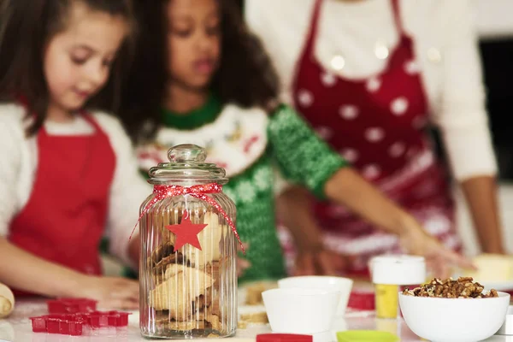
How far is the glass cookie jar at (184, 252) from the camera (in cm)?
152.7
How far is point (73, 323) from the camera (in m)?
1.573
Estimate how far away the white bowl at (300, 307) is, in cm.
151.4
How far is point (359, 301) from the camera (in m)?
1.758
